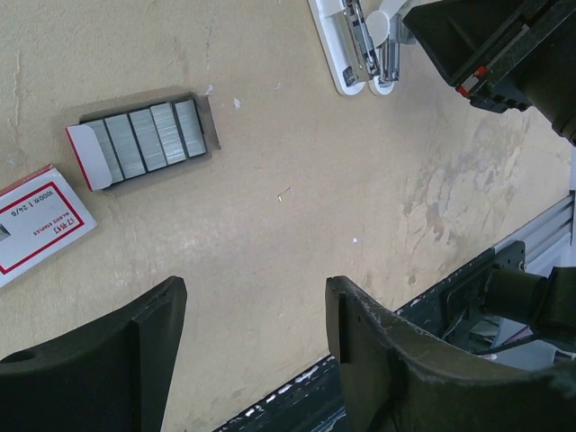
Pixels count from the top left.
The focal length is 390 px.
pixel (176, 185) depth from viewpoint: 24.4 centimetres
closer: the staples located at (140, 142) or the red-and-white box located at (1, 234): the red-and-white box
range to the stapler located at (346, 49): 30.1 centimetres
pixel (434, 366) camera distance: 6.8 centimetres
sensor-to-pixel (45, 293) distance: 20.7 centimetres
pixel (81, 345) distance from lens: 7.9 centimetres
